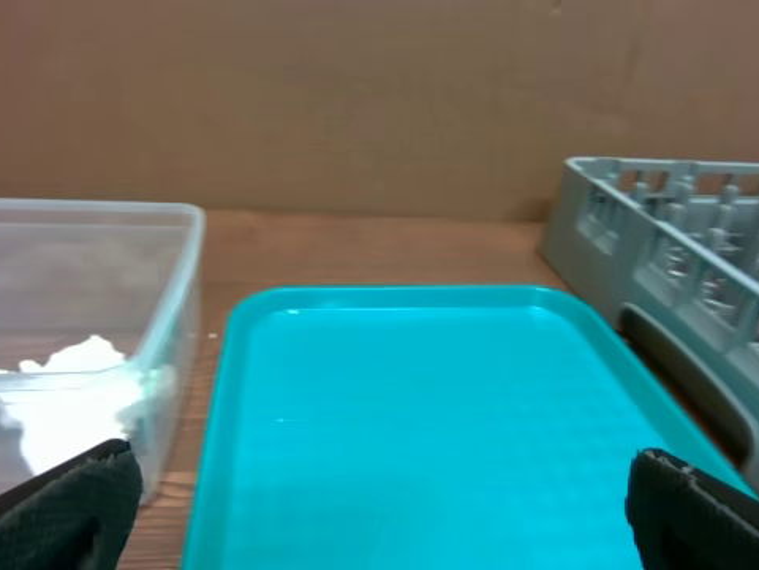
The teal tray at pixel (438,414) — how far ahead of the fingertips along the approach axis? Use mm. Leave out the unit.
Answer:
197
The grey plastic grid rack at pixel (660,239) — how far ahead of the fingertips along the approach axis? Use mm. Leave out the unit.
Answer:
303
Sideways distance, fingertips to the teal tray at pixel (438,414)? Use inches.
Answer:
1.4 right
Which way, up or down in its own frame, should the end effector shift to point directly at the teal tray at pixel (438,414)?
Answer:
down
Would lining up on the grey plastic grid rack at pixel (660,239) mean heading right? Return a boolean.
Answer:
True
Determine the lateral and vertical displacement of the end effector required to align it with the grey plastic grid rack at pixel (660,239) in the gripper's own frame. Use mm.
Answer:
213 right, then 70 down
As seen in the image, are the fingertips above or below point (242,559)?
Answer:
Above
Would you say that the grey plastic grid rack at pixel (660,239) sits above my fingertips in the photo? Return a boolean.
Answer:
True
